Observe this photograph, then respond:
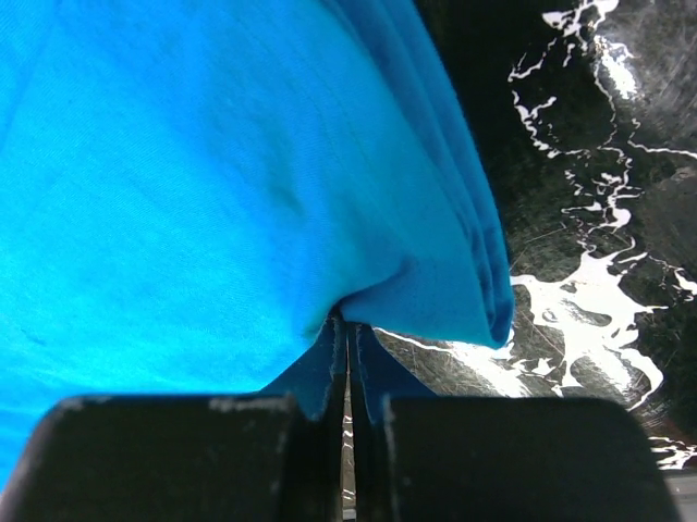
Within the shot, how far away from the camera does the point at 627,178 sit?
93mm

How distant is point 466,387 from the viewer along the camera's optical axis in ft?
0.522

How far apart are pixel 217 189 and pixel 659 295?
0.124 meters

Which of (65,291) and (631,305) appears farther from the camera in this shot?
(65,291)

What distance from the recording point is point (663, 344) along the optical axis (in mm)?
120

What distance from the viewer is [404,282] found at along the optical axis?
0.411 ft

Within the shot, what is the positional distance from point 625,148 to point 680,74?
0.051 ft

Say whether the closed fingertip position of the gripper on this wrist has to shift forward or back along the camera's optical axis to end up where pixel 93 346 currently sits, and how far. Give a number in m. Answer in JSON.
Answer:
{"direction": "forward", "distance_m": 0.057}

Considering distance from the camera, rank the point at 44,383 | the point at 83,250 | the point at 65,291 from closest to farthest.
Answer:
the point at 83,250
the point at 65,291
the point at 44,383

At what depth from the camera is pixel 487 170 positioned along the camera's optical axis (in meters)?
0.101

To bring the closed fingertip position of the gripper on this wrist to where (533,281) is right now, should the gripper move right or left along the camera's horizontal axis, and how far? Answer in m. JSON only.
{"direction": "right", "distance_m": 0.052}

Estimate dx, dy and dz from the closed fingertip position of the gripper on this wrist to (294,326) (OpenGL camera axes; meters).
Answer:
(-0.019, -0.003, -0.005)

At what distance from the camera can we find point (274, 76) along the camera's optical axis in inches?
3.82

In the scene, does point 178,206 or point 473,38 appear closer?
point 473,38

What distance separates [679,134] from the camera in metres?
0.085

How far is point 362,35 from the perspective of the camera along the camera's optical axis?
8.7 cm

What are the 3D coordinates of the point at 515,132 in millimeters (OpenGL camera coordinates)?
(36, 30, -94)

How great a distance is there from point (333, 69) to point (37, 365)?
0.246 m

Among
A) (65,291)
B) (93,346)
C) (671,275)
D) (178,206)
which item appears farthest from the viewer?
(93,346)

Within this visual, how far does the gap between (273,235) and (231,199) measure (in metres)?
0.016

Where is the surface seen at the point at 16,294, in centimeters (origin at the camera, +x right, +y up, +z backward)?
(-15.4, -1.3, -19.3)

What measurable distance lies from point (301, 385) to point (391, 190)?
0.172 feet

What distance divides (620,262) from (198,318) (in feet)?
0.470

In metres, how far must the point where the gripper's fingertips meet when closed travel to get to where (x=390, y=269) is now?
0.034

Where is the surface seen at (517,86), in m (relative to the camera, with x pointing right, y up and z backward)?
(0.034, 0.037, -0.088)

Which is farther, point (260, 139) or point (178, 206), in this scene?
point (178, 206)

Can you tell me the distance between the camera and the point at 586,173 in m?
0.095
